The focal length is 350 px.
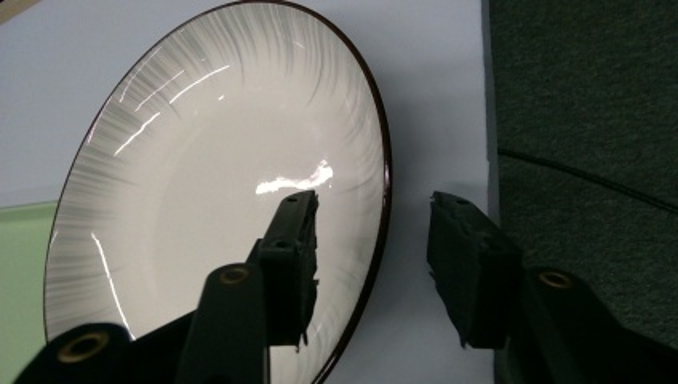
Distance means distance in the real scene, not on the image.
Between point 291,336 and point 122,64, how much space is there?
0.26 meters

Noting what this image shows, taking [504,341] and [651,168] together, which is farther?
[651,168]

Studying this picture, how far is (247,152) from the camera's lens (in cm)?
17.2

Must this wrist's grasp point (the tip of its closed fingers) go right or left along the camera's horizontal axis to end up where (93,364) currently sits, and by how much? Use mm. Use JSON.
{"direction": "left", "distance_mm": 46}

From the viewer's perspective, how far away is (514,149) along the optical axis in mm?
739

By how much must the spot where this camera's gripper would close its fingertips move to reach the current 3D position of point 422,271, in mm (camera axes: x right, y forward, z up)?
(22, 15, -21)

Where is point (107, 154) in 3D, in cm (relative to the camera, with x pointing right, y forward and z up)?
(-12.6, 19.0, 2.1)

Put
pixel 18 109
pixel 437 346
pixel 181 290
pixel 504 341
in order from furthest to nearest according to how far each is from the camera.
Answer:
pixel 18 109, pixel 181 290, pixel 437 346, pixel 504 341

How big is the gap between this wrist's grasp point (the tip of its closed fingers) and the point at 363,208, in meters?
0.02

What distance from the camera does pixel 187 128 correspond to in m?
0.19

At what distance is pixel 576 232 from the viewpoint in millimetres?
658

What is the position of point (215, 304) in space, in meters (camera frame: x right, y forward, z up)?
(-0.021, 0.061, -0.020)

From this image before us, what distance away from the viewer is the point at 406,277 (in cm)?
13.0

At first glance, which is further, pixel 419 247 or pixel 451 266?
pixel 419 247

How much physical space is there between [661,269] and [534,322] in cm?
75.1

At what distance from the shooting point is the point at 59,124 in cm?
27.9

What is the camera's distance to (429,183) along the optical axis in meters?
0.13

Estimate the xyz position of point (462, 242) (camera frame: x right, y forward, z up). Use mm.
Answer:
(28, 78, -11)

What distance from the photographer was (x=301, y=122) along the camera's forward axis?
0.522 feet

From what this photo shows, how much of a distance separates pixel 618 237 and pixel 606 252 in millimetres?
33

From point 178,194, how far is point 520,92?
2.571 feet

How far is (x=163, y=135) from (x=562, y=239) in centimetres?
72.2

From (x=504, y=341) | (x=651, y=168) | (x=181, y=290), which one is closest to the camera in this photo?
(x=504, y=341)

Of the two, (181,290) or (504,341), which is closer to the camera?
(504,341)

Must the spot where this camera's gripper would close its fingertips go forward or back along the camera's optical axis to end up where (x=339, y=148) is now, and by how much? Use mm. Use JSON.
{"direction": "forward", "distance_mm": 33}

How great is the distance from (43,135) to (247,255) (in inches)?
10.00

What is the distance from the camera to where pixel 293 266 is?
7.2cm
